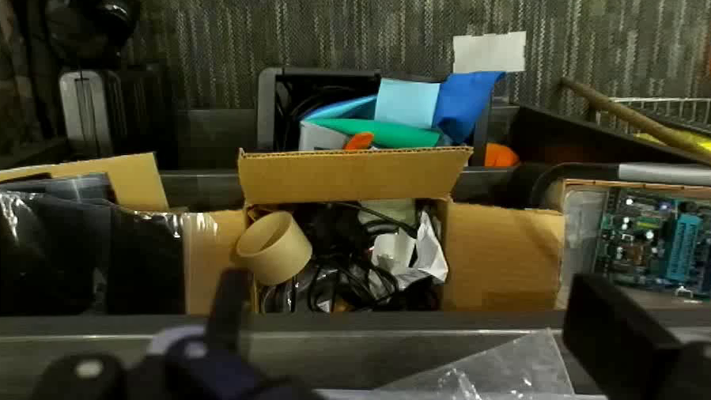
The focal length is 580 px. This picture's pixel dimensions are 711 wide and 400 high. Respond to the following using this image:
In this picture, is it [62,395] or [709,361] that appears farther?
[709,361]

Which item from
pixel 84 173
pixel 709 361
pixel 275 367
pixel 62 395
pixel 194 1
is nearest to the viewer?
pixel 62 395

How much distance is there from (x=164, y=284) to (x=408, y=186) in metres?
0.262

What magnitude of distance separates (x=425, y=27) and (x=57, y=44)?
2.211ft

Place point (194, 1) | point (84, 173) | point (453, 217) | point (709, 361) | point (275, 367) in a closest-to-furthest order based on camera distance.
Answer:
point (709, 361), point (275, 367), point (84, 173), point (453, 217), point (194, 1)

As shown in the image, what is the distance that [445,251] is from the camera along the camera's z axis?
1.984 ft

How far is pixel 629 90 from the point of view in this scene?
123.1 cm

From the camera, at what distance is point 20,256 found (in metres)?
0.559

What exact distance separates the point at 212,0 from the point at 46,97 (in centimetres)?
38.2

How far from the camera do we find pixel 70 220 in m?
0.552

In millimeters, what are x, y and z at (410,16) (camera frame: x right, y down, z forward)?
(105, -358, 1167)

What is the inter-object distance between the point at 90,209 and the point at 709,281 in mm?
629

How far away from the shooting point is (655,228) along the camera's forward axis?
61.1cm

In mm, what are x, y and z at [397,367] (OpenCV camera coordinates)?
(24, 96, 330)

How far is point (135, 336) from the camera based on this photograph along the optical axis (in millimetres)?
319

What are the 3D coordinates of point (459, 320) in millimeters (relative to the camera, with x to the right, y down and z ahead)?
(60, 70, 340)

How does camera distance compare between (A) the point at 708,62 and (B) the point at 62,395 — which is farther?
(A) the point at 708,62

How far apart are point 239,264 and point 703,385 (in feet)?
1.580

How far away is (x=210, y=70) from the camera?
3.814 feet

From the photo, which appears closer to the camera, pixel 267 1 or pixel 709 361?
pixel 709 361

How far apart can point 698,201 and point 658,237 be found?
0.050 m

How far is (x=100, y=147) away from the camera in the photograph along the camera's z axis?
2.760 ft

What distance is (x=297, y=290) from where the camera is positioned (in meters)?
0.604
